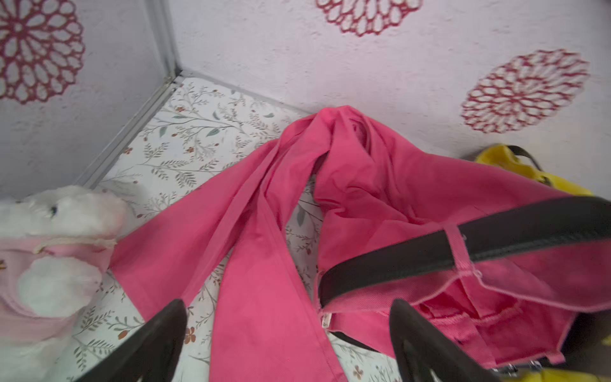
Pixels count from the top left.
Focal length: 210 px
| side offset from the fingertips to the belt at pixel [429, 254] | right: 10.9 cm |
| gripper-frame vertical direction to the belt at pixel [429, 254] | down |
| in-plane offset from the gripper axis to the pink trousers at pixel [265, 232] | left: 3.8 cm; down: 10.6 cm |
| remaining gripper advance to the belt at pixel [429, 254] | 6.5 cm |
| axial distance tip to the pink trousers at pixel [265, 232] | 19.1 cm |
